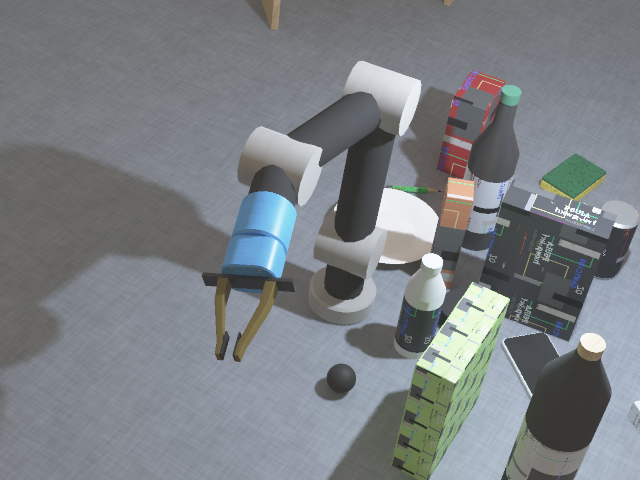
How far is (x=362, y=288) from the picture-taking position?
5.571 feet

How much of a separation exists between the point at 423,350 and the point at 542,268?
0.215m

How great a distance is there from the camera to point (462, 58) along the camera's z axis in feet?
7.405

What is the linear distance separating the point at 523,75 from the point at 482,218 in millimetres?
551

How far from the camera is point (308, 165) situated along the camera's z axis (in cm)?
138.2

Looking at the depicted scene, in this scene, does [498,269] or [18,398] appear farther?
[498,269]

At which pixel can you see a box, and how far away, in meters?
(448,381), 1.356 meters

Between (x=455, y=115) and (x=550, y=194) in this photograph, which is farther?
(x=455, y=115)

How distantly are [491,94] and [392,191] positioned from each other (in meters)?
0.238

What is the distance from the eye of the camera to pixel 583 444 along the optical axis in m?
1.368

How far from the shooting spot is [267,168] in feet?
4.538

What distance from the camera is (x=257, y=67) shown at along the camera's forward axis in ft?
7.093

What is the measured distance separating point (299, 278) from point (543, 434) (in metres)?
0.530

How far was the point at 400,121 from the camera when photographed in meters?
1.456

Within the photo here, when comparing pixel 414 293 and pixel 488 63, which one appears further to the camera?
pixel 488 63

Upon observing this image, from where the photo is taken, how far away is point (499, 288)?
1706 millimetres

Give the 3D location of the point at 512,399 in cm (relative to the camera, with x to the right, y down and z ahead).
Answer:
(28.2, 23.4, 162.3)

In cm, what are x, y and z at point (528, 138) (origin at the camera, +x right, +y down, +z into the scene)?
(39.3, -19.1, 208.4)
